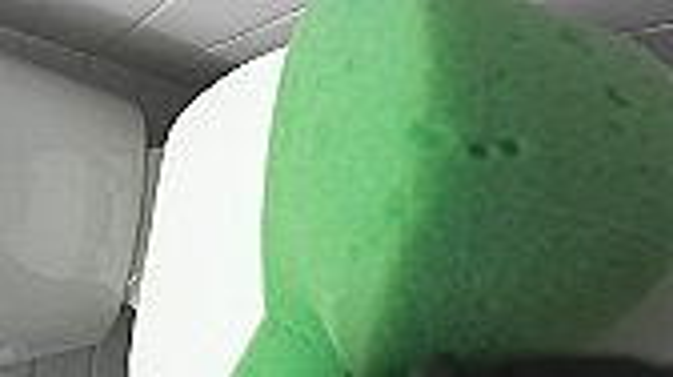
- the point at (x=42, y=310) depth value: 0.39 m
- distance between the point at (x=54, y=98) and the point at (x=218, y=118): 0.26 m
- the point at (x=54, y=98) depth: 0.39 m
- the point at (x=186, y=302) distance from viewpoint: 0.29 m
- the point at (x=150, y=86)/the point at (x=238, y=170) farther from lens: The point at (x=150, y=86)
